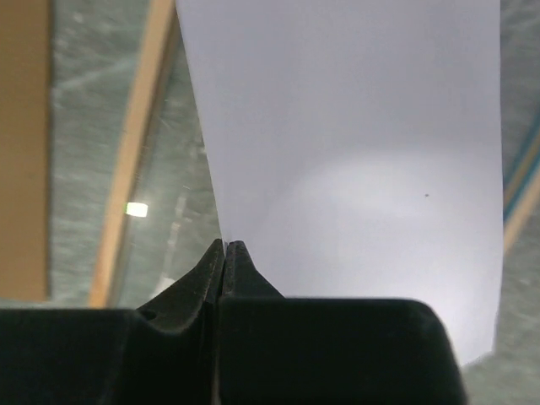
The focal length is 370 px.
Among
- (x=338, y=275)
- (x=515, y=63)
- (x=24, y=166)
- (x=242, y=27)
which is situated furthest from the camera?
(x=515, y=63)

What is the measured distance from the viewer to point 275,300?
34 millimetres

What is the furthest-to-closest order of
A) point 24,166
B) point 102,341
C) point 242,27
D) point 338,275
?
point 24,166, point 338,275, point 242,27, point 102,341

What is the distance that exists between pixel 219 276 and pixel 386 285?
0.194 m

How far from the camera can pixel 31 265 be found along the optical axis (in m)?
0.297

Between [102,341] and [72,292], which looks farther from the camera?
[72,292]

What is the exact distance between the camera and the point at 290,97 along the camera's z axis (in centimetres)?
21.7

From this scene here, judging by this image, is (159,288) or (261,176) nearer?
(261,176)

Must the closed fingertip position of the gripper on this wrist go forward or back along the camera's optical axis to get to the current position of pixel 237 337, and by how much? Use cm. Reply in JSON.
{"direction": "back", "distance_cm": 11.7}

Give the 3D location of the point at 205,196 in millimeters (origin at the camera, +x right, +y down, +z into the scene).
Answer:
(-54, -5, 299)

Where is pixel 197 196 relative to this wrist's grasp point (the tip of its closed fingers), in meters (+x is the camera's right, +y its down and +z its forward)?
(-0.044, -0.023, 0.150)

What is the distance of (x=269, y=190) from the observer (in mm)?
226

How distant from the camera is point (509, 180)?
1.099 ft

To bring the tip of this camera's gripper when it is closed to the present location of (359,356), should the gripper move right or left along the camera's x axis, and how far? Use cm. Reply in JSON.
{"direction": "right", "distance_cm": 2.4}

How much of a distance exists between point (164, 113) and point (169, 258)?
12.4cm

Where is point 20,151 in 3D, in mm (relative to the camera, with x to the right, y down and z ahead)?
(-191, -39, 265)

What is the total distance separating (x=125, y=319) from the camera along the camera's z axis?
0.032 metres

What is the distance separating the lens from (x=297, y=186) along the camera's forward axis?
0.752 feet

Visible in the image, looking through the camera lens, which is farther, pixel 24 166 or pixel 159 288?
pixel 159 288

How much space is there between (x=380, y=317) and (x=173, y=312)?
0.168ft

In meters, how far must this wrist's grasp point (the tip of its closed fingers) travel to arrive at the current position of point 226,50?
0.121

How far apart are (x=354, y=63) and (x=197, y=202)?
159mm

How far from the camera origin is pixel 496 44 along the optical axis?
28.4cm

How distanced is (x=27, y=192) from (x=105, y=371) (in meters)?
0.306

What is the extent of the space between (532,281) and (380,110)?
27.1 cm

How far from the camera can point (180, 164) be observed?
0.288 meters

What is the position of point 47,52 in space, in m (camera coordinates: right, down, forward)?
(-0.158, -0.106, 0.246)
